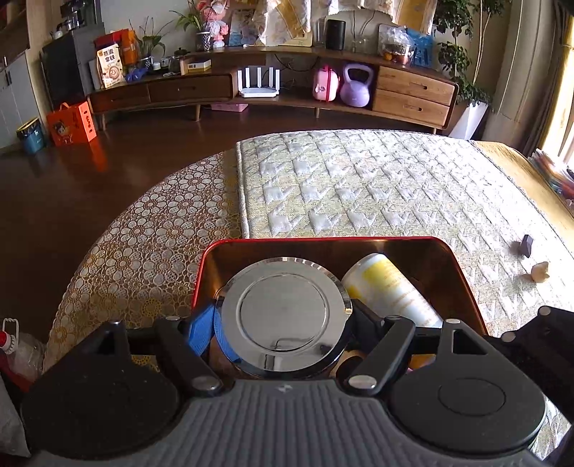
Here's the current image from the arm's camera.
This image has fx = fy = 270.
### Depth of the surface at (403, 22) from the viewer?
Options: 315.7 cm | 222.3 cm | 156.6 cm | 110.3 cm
110.3 cm

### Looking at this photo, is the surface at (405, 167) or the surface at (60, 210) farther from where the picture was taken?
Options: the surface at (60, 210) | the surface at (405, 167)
the surface at (60, 210)

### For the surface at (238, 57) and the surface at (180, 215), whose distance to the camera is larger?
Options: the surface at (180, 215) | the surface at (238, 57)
the surface at (238, 57)

